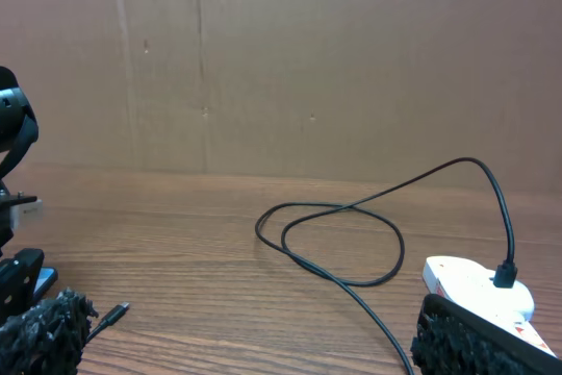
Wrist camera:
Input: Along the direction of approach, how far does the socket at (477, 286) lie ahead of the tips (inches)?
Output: around 6.5 in
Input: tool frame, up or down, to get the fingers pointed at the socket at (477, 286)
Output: down
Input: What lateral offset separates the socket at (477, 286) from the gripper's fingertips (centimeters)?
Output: right by 19.8 cm
